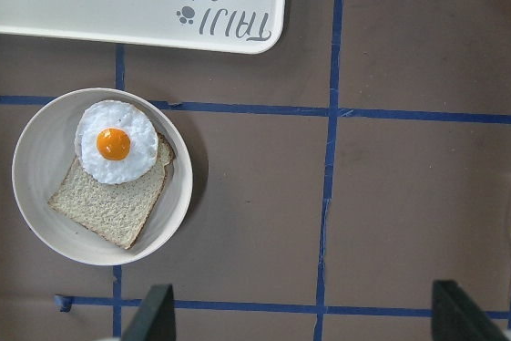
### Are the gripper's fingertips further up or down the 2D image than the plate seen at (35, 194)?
down

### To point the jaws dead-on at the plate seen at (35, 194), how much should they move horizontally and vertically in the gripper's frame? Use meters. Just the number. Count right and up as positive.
-0.277, -0.041

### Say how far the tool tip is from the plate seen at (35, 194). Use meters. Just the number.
0.421

